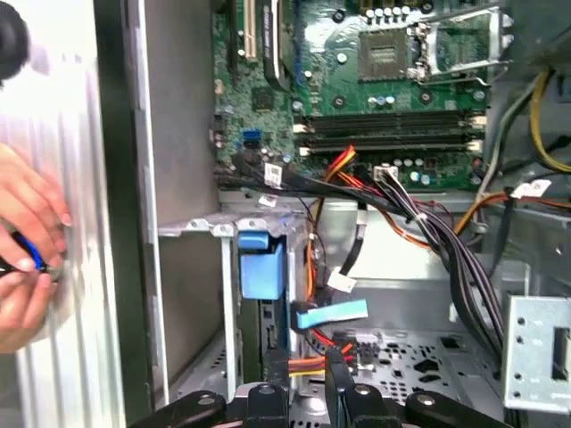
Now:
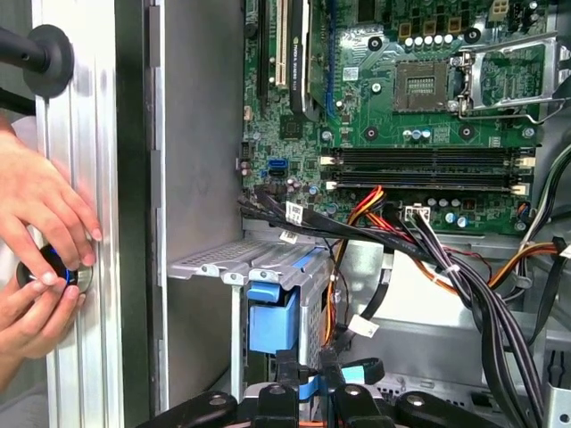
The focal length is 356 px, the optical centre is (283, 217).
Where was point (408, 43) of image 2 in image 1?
[369, 14]
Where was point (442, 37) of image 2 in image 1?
[400, 9]
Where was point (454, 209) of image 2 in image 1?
[418, 169]
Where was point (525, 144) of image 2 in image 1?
[476, 106]
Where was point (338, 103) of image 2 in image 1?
[307, 74]
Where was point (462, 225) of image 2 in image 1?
[426, 182]
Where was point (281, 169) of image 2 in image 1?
[255, 140]
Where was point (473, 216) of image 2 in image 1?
[435, 174]
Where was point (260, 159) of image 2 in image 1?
[233, 131]
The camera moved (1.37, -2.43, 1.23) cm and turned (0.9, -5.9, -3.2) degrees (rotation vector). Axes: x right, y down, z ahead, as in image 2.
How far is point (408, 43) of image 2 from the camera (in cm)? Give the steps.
Same point in image 1: (369, 14)
Lens distortion: small
Corrected for the turn = (369, 14) rotated by (-0.9, 5.9, 3.2) degrees = (419, 21)
Shift in y = 21 - 43 = -22 px
Pixels from centre = 21 - 217 = -196 px
Depth = (focal length * move down - pixels from centre * move ahead) / shift = (356 * (-2.43) - (-196) * 1.23) / (-22) = (-865.08 - (-241.08)) / (-22) = -624 / (-22) = 28.4 cm
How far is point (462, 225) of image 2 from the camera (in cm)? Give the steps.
Same point in image 1: (426, 182)
Lens distortion: small
Corrected for the turn = (426, 182) rotated by (-0.9, 5.9, 3.2) degrees = (472, 196)
Shift in y = 196 - 225 = -29 px
Pixels from centre = 196 - 217 = -21 px
Depth = (focal length * move down - pixels from centre * move ahead) / shift = (356 * (-2.43) - (-21) * 1.23) / (-29) = (-865.08 - (-25.83)) / (-29) = -839.25 / (-29) = 28.9 cm
